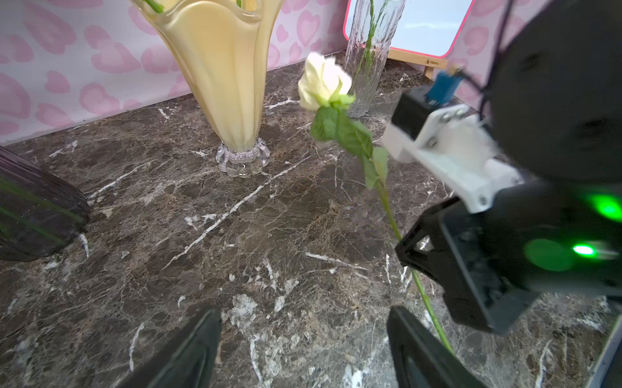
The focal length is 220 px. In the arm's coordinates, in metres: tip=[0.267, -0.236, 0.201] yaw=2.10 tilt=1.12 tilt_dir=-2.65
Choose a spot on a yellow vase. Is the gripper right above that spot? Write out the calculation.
Yellow vase: at (214, 34)
Going straight down, the gripper lands at: (293, 348)
Gap right in the picture ≈ -0.078 m
Gap up in the picture ≈ 0.201 m
Picture right, in the arm's axes = (cos(yaw), sin(yaw)) = (cos(2.10), sin(2.10)) = (-0.505, 0.863)
Picture up, in the arm's axes = (-sin(yaw), cos(yaw)) = (-0.863, -0.505)
Move = gap right × picture right + gap up × picture up = -0.078 × (-0.505, 0.863) + 0.201 × (-0.863, -0.505) = (-0.134, -0.169) m
Target = tip + move = (0.267, -0.236) + (-0.134, -0.169) = (0.133, -0.405) m
Length of the move = √((-0.134)² + (-0.169)²) = 0.216 m
Lined up (within 0.02 m)? 0.216 ≥ 0.02, so no
